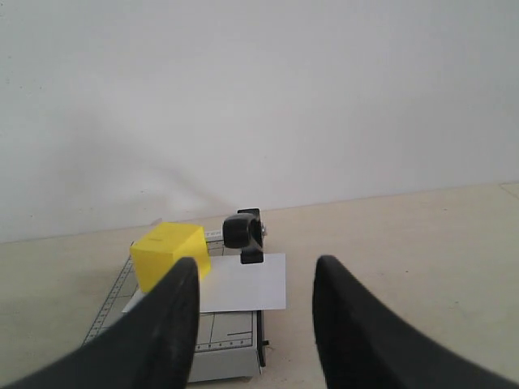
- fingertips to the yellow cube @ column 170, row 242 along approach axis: 29 centimeters
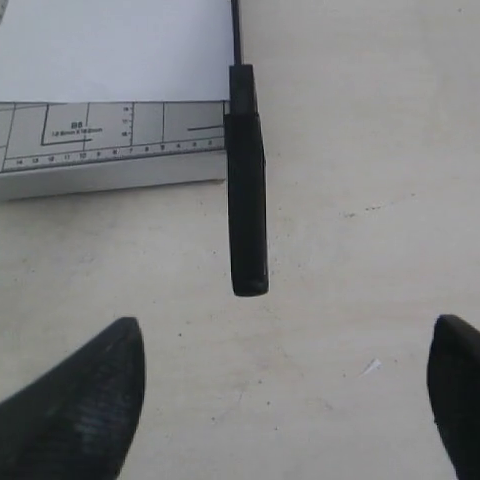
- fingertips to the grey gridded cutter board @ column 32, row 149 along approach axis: 21 centimeters
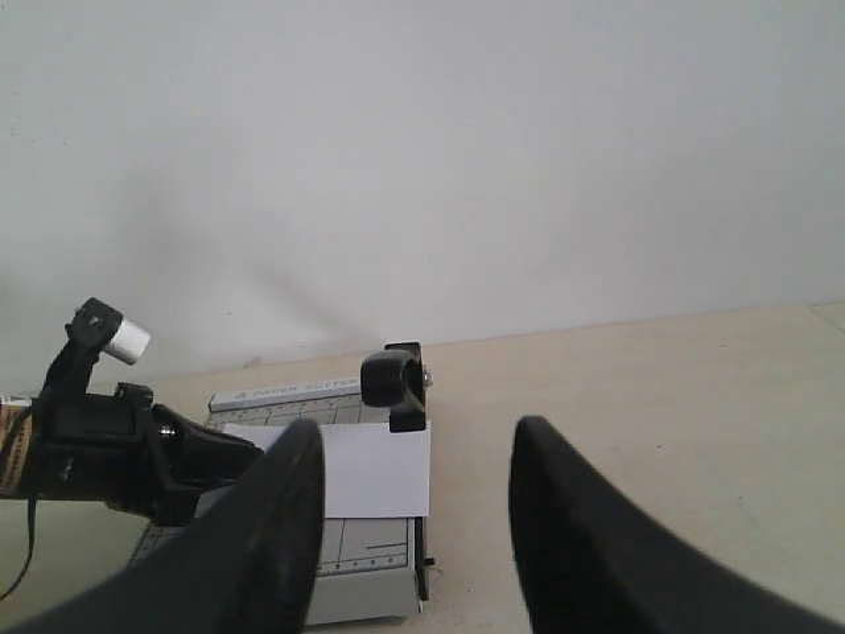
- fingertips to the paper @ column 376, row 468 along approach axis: 29 centimeters
